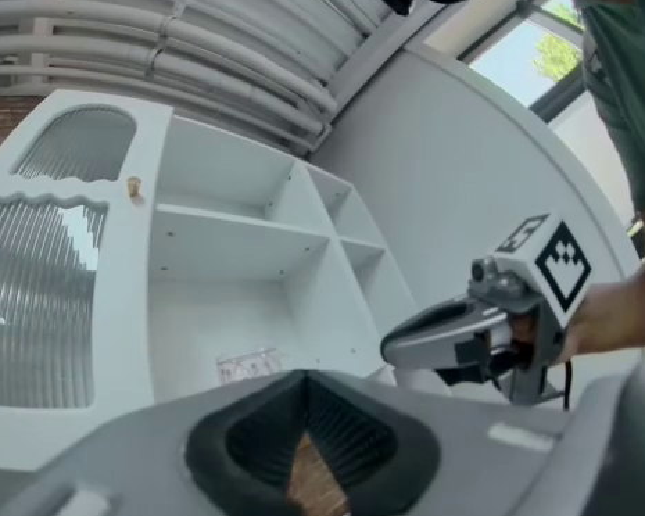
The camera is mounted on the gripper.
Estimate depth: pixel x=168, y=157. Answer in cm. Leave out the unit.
51

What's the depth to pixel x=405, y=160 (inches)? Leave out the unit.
44

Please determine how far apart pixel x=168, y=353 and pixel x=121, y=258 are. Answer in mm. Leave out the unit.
299

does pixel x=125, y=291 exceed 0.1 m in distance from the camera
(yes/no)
Yes

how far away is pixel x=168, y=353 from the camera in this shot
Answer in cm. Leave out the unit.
38

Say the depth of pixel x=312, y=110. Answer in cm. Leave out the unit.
131

